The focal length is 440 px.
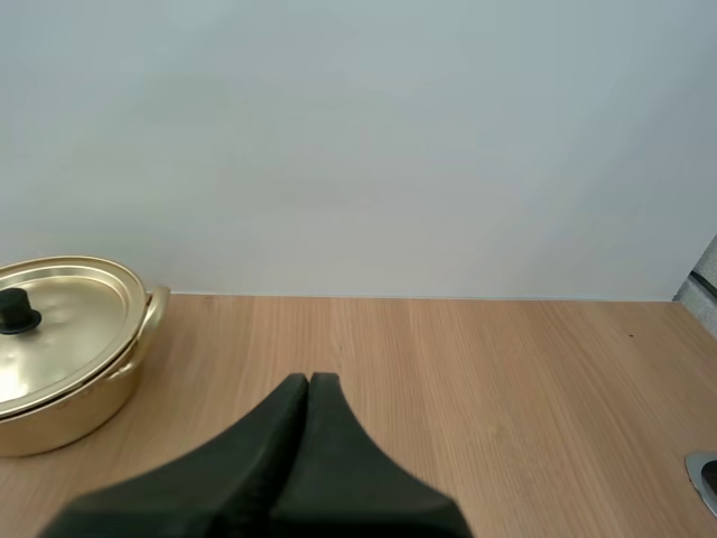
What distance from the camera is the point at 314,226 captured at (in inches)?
16.69

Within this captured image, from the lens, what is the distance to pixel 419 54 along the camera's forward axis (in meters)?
0.328

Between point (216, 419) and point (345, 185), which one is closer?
point (216, 419)

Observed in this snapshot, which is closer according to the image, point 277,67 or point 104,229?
point 277,67

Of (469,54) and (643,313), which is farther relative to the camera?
(643,313)

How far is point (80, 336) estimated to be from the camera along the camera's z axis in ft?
1.038

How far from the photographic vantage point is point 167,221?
0.412 metres

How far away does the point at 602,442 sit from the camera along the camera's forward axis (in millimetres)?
362

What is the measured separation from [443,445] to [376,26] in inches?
12.84

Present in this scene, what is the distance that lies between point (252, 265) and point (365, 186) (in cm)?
14.6

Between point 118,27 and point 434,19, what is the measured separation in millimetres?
227

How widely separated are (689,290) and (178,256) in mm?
575

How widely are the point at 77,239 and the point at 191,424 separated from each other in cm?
22.1

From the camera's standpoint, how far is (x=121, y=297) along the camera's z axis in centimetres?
35.4

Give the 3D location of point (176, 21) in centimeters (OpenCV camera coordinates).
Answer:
(-13.2, -18.0, 30.7)

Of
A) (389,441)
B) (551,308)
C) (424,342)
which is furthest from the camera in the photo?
(551,308)

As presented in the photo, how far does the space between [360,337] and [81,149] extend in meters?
0.299

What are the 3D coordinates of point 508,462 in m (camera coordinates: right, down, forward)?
(0.116, 0.149, 0.341)

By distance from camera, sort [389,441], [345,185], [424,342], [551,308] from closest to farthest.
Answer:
[389,441] < [345,185] < [424,342] < [551,308]

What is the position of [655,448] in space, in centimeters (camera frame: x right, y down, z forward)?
(24.7, 14.7, 36.0)

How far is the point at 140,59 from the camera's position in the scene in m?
0.322

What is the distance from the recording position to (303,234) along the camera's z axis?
42.9 cm

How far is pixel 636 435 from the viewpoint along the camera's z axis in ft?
1.211
